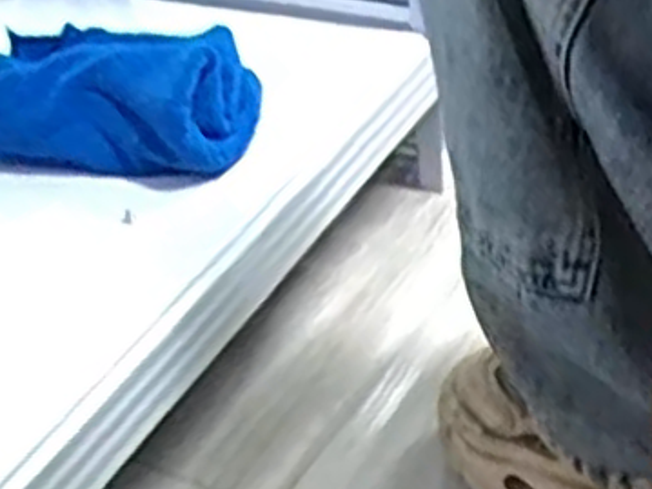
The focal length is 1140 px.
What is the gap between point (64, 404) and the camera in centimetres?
89.1

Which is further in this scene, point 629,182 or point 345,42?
point 345,42

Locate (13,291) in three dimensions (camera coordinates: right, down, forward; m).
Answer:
(-0.227, 0.035, 0.837)

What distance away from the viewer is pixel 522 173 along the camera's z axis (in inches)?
19.85

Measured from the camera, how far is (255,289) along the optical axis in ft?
2.318

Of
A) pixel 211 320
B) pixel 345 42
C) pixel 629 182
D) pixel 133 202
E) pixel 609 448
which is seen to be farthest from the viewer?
pixel 345 42

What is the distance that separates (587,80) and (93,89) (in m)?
0.386

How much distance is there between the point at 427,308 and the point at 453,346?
53 millimetres

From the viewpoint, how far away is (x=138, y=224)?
725mm

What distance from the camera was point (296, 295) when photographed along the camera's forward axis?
2.822 feet

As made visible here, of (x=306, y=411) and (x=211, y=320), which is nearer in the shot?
(x=211, y=320)

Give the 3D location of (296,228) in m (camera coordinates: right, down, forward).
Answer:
(-0.019, -0.010, 0.742)

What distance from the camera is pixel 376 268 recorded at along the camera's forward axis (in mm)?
892

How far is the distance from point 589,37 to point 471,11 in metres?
0.057

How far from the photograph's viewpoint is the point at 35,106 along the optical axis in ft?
2.458

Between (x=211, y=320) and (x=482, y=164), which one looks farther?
(x=211, y=320)

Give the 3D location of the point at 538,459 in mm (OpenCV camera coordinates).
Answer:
(124, 124, 650)

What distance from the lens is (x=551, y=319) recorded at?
535 millimetres

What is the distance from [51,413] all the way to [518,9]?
0.558m

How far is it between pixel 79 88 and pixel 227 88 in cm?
9.5

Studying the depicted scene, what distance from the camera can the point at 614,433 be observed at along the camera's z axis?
0.555 m

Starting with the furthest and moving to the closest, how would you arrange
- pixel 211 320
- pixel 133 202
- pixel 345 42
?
pixel 345 42 → pixel 133 202 → pixel 211 320

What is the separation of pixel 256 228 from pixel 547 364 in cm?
22.0
